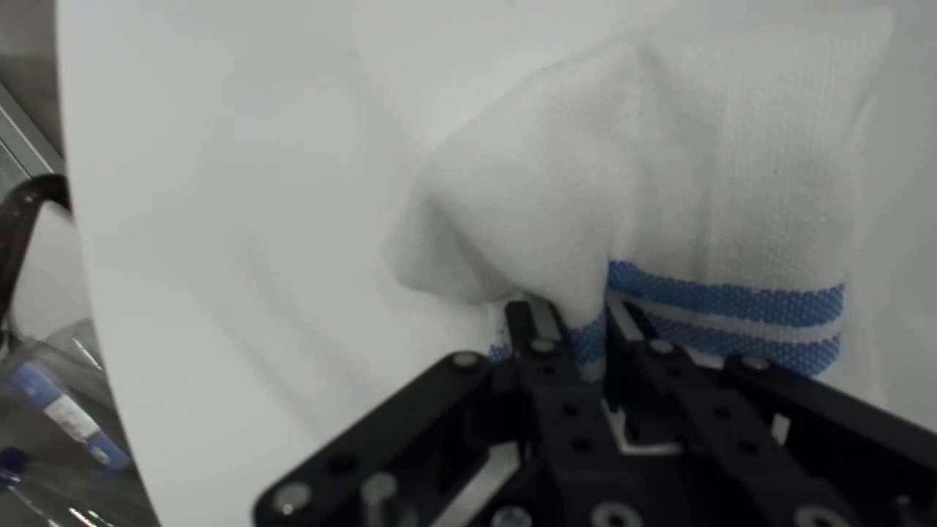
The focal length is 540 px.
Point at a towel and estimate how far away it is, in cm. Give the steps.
Pixel: (646, 180)
Edge pixels: (409, 199), (858, 191)
Size in the image = √((858 - 409)² + (199 - 191)²) = 449 px
True size ≈ 11.9 cm
Distance from the camera = focal length · true size / size in the image = 540 · 11.9 / 449 = 14.3 cm
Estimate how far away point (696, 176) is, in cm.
14.4
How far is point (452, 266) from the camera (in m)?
0.17
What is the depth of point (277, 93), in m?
0.20
